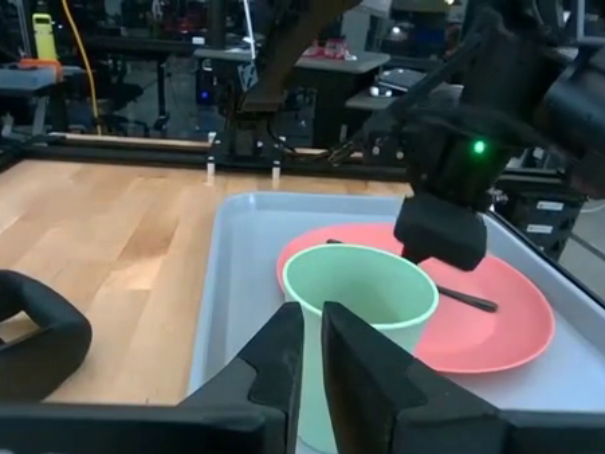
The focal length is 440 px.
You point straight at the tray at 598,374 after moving 10.1 inches right and 6.4 inches down.
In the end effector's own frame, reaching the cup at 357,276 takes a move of 1.7 inches right, 2.1 inches down and 5.9 inches forward.
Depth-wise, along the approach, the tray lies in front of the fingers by 7.8 inches.
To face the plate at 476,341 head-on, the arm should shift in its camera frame down.
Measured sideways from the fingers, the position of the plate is 6.5 inches right.
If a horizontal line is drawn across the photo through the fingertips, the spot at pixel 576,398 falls below it.
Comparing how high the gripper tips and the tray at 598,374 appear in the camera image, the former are higher.
